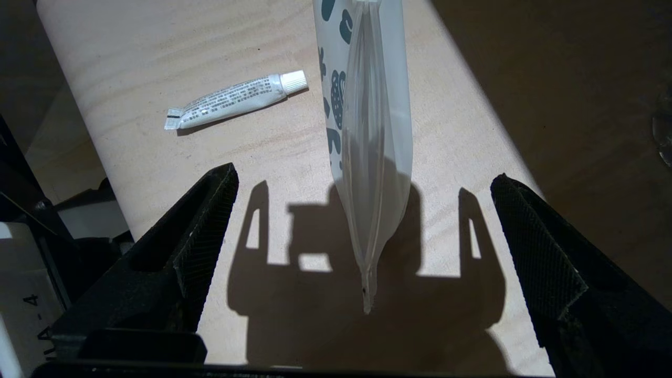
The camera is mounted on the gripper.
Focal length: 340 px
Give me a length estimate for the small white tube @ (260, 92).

approximately 76 mm

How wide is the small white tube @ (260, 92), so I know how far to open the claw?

approximately 14 mm

